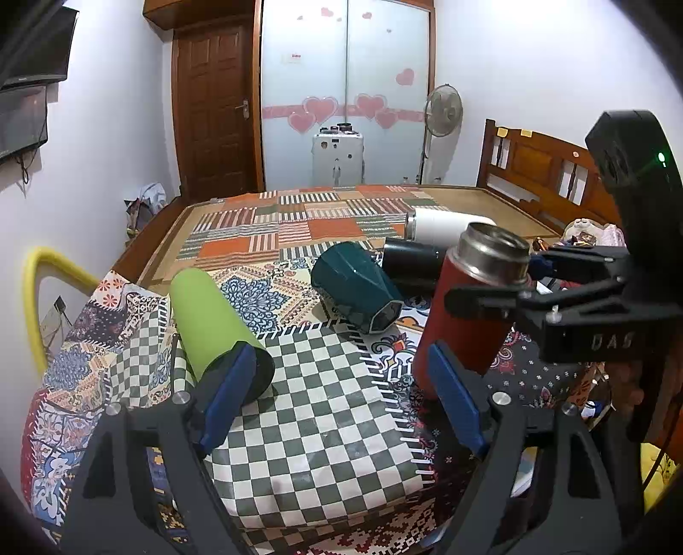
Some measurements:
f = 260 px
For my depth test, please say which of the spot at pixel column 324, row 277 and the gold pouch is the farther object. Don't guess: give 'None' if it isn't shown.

None

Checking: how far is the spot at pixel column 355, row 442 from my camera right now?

Looks like 6.8 in.

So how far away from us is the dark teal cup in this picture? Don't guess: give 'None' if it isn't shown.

The camera is 10.0 in from the dark teal cup.

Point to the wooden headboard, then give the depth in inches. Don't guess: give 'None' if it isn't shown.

column 538, row 170, 44.4 in

